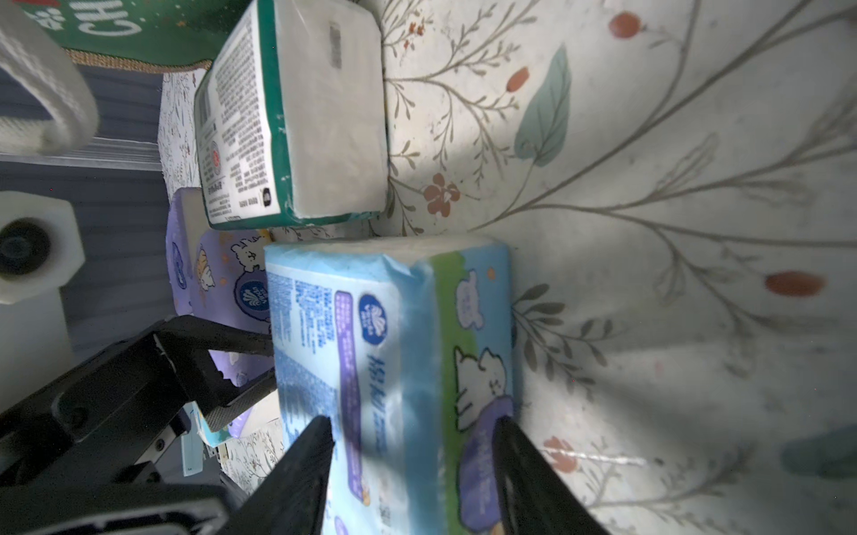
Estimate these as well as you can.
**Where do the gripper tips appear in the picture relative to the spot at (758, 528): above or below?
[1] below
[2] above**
2

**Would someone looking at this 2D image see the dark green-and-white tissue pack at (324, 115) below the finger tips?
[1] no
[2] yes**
1

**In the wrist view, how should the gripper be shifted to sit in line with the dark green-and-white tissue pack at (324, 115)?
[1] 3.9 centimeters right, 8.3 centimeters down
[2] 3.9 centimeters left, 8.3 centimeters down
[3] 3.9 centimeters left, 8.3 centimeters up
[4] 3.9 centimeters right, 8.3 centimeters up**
3

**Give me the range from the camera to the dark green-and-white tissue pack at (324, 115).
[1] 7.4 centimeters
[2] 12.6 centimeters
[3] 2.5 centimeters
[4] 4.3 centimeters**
2

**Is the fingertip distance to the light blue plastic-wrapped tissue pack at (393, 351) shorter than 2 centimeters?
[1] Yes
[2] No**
2

